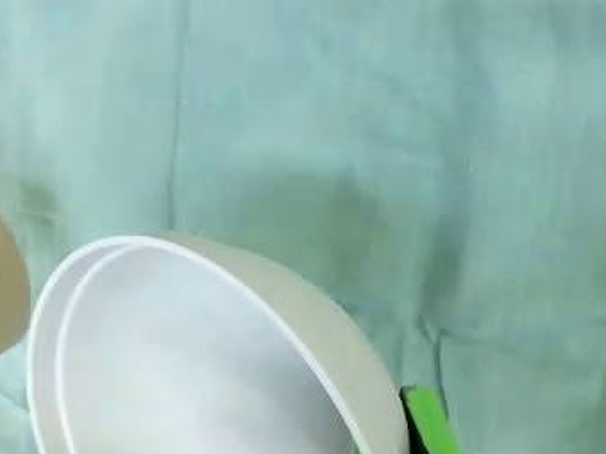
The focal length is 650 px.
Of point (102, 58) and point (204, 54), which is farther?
point (102, 58)

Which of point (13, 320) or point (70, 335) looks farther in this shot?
point (13, 320)

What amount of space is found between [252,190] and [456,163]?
0.243 feet

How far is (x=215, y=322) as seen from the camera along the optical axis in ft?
0.554

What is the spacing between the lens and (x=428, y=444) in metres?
0.118

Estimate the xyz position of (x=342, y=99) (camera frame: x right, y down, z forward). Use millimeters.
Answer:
(12, -40, 202)

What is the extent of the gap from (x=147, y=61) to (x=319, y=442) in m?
0.155

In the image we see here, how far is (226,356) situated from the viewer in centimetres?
17.1

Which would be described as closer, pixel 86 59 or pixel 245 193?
pixel 245 193

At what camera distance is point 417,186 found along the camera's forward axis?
0.194 metres

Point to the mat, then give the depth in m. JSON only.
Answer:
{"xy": [442, 67], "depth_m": 0.184}

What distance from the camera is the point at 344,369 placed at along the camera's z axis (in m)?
0.118

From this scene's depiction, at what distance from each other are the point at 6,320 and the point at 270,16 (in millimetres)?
148

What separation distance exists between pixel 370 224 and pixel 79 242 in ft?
0.464

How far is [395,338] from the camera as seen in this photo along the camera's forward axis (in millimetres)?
204

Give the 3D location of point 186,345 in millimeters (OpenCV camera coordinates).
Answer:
(-32, 32, 174)

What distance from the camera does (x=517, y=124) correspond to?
0.176 m

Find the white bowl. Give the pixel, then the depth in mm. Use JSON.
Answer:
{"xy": [192, 390], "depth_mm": 177}

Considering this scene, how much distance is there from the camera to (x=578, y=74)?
16.4 centimetres
